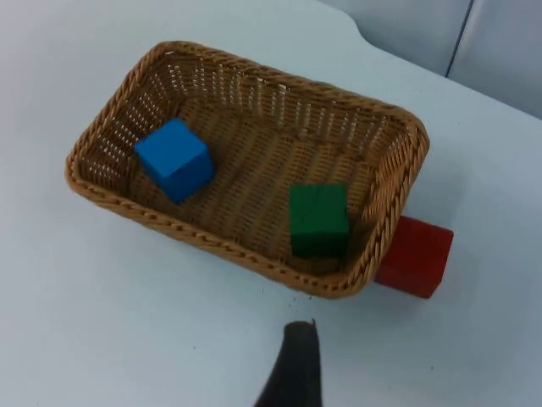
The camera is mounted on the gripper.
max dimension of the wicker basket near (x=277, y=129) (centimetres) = 29.1
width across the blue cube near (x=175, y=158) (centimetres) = 6.0
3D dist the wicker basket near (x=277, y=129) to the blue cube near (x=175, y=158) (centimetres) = 12.1
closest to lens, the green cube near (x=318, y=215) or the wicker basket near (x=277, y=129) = green cube
